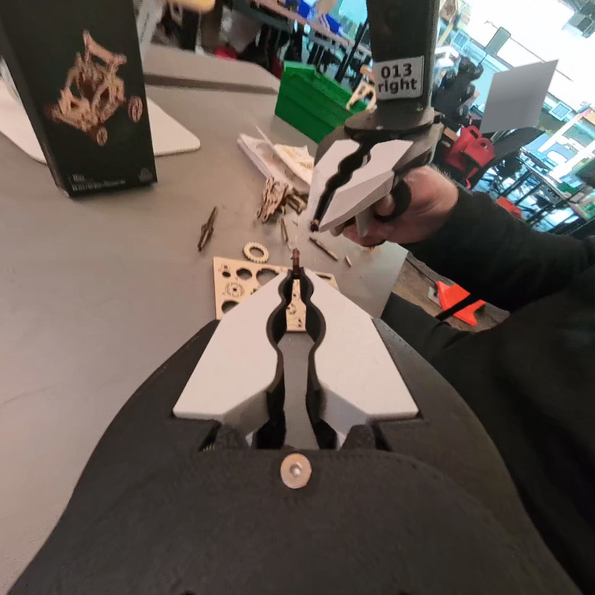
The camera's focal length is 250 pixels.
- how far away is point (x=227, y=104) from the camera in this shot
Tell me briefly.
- I'd estimate 562mm.
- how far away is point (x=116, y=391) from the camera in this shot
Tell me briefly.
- I'd estimate 179mm.
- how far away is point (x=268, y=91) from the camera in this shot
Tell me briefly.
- I'd estimate 749mm.
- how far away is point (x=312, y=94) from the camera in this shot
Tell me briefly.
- I'd estimate 587mm.
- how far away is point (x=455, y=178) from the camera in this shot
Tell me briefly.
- I'd estimate 2265mm.
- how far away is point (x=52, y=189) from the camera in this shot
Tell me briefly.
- I'd estimate 252mm.
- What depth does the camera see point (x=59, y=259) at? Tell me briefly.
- Depth: 215mm.
